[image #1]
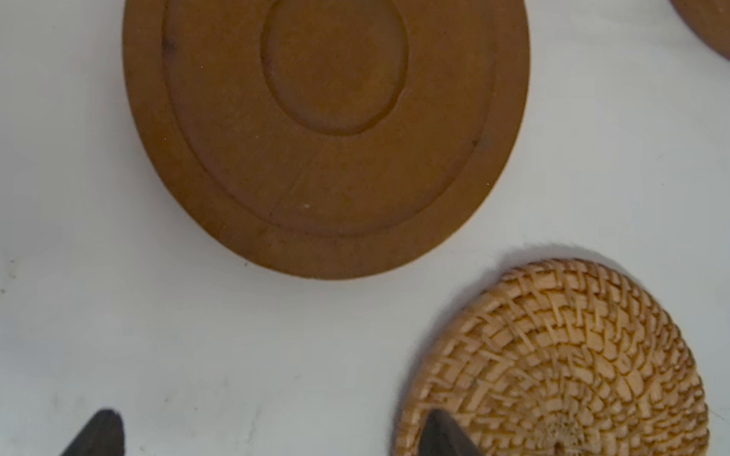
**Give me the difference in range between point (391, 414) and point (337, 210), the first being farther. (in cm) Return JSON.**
{"value_cm": 2.1}

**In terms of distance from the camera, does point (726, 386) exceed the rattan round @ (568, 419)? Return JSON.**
{"value": true}

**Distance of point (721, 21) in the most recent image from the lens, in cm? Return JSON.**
{"value_cm": 17.4}

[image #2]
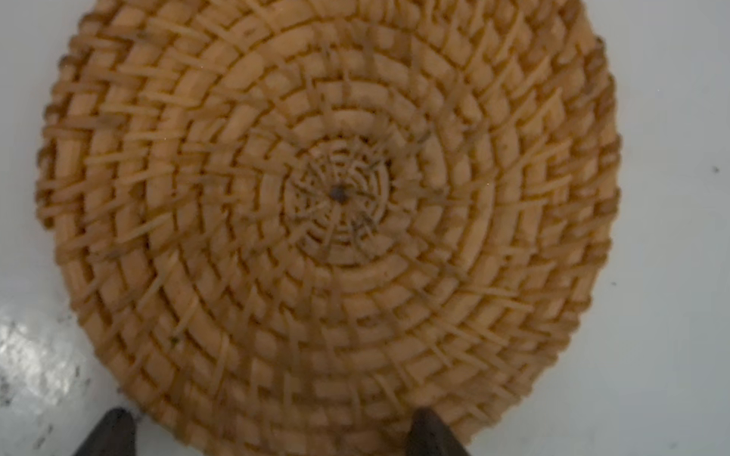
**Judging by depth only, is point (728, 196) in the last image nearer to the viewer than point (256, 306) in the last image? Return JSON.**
{"value": false}

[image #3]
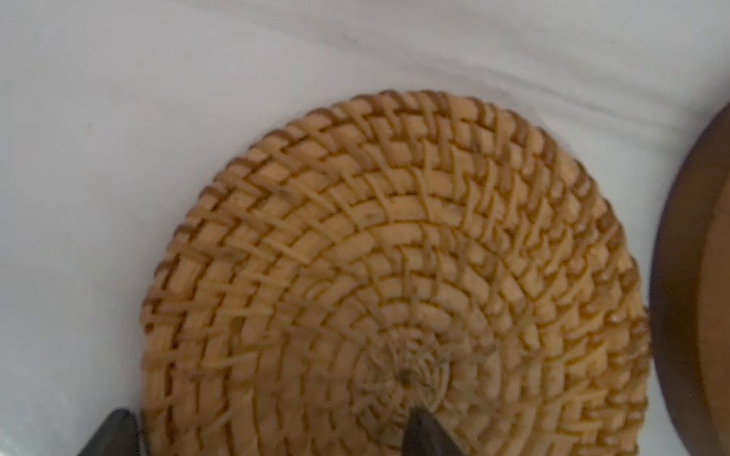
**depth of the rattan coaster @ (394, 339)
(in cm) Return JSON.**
{"value_cm": 10.7}

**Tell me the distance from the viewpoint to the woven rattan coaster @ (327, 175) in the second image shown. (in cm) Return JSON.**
{"value_cm": 9.3}

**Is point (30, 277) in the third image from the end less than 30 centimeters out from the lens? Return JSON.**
{"value": true}

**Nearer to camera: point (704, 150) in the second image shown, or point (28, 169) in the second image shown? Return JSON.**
{"value": "point (28, 169) in the second image shown"}

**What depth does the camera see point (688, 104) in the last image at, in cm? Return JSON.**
{"value_cm": 13.1}

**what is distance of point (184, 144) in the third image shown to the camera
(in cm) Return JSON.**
{"value_cm": 9.4}

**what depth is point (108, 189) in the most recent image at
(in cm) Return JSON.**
{"value_cm": 9.1}

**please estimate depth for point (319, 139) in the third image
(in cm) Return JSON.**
{"value_cm": 9.7}

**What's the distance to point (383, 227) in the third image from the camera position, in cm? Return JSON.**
{"value_cm": 10.3}

